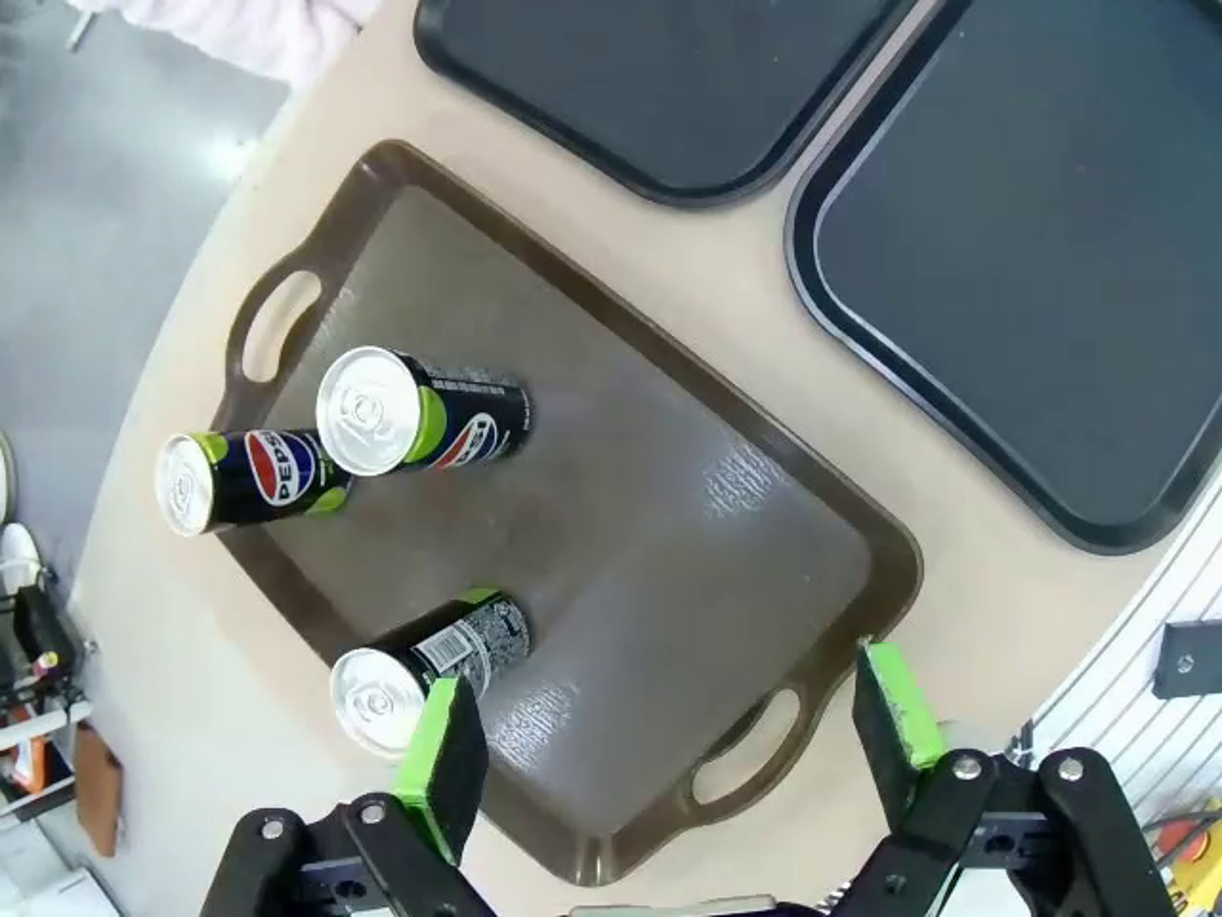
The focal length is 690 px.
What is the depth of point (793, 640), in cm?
34.5
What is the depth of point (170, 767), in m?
0.51
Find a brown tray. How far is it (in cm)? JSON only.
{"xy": [697, 568], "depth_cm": 35.5}
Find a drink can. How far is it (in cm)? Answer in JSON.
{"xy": [472, 639], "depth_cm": 32.0}
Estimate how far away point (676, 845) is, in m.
0.38
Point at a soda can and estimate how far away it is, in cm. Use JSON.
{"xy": [396, 411], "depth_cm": 26.1}
